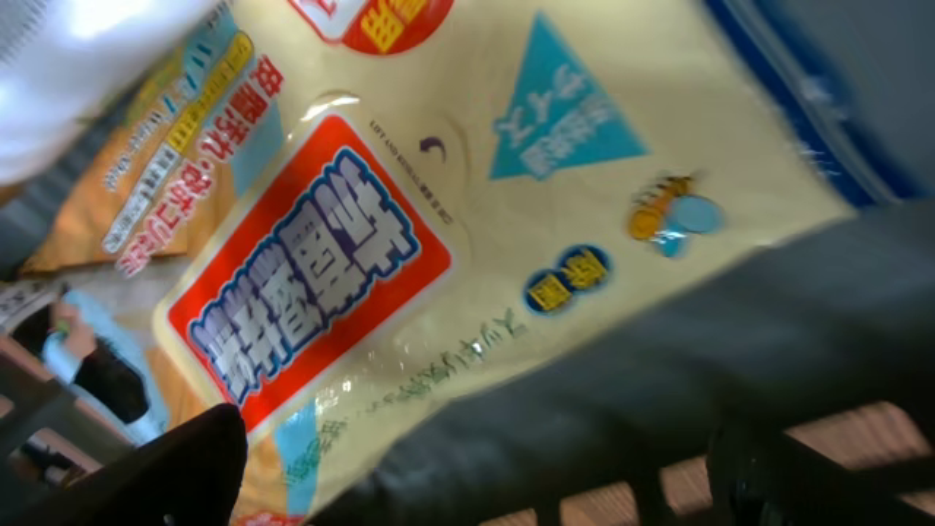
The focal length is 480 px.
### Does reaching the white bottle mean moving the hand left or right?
left

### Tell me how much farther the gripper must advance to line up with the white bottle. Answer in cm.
3.2 cm

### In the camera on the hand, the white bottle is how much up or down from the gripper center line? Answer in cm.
up by 7.0 cm

